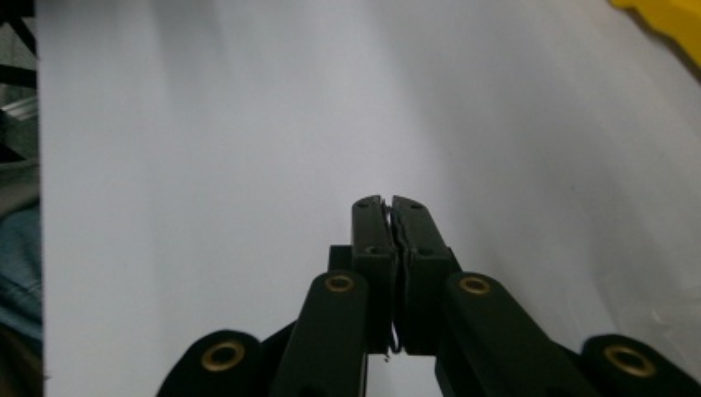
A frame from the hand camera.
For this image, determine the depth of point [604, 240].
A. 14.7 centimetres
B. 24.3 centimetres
A
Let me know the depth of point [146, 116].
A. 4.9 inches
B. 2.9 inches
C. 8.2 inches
C
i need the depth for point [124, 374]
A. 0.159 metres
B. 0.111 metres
A
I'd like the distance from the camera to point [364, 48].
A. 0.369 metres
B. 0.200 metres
B
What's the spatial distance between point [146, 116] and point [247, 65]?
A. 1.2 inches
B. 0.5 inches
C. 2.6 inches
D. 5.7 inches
C
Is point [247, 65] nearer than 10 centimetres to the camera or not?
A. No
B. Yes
A
